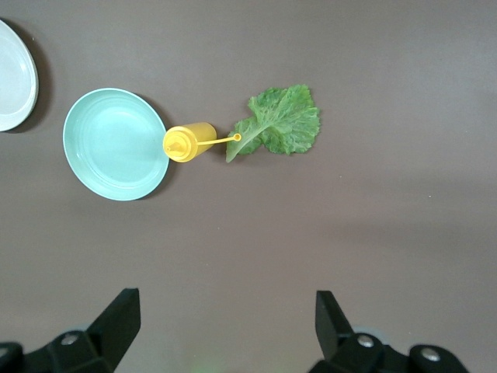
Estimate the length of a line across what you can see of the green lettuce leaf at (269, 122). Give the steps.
Actual size ≈ 13.8 cm
Edges: (234, 127), (317, 116)
Size in pixels = √((317 - 234)² + (127 - 116)²) = 84 px
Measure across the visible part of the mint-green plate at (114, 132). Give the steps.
Actual size ≈ 19.8 cm
Edges: (107, 88), (122, 199)
Size in pixels = √((122 - 107)² + (199 - 88)²) = 112 px
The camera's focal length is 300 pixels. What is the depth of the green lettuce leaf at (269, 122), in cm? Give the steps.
Depth = focal length · actual size / size in pixels = 300 · 13.8 / 84 = 49.3 cm
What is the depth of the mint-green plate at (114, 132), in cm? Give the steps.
Depth = focal length · actual size / size in pixels = 300 · 19.8 / 112 = 53.0 cm
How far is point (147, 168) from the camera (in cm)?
55.3
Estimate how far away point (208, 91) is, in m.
0.511
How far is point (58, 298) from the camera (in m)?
0.664
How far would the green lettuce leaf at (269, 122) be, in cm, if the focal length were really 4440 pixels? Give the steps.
Depth = focal length · actual size / size in pixels = 4440 · 13.8 / 84 = 729.4 cm
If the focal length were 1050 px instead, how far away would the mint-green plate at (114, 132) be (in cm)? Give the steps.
Depth = focal length · actual size / size in pixels = 1050 · 19.8 / 112 = 185.6 cm
